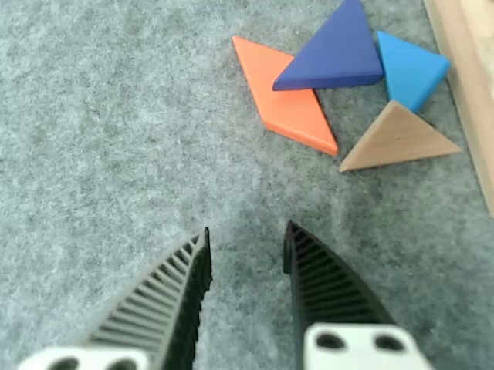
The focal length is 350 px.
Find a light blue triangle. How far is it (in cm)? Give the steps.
Location: (409, 69)
Edges: (392, 99), (414, 45)
Span in the image = sqrt((414 - 392)**2 + (99 - 45)**2) = 58 px
True span ~ 2.3 cm
Distance = focal length * true span / span in the image = 350 * 2.3 / 58 = 13.9 cm
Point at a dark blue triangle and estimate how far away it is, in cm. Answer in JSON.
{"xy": [336, 54], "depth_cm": 14.3}
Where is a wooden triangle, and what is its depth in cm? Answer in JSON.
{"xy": [397, 139], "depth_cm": 13.2}
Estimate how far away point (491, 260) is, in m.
0.13
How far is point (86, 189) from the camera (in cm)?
15.1
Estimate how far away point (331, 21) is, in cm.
14.4
